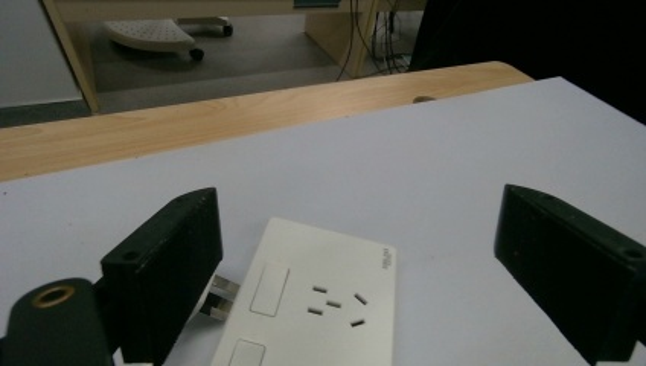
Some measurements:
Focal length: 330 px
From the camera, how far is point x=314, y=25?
1.904 metres.

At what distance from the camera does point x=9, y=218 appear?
0.214 metres.

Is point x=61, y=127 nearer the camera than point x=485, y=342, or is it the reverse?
Point x=485, y=342.

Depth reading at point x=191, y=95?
1.415 metres.

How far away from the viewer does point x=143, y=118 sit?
0.332 metres.

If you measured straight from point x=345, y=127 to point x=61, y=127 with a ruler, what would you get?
0.268 metres.

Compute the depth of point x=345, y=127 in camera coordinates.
0.335 metres.

